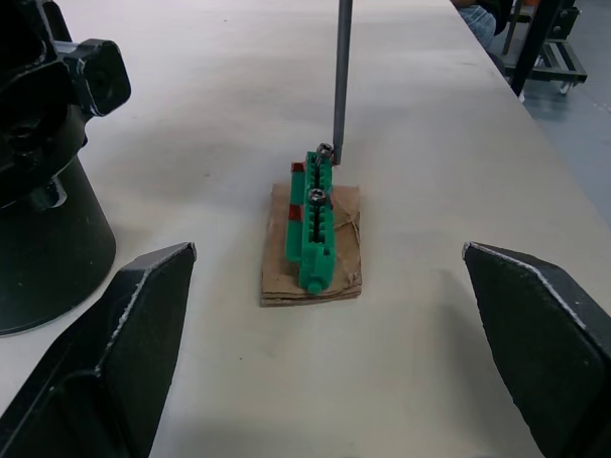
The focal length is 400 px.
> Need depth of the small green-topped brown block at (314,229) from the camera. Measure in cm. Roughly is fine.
Approximately 11 cm.
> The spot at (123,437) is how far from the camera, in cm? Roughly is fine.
6 cm from the camera.
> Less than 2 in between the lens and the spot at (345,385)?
No.
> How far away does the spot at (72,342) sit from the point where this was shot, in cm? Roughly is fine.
I'd estimate 6 cm.
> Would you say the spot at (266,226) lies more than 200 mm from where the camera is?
No.
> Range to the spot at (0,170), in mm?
Its depth is about 67 mm.
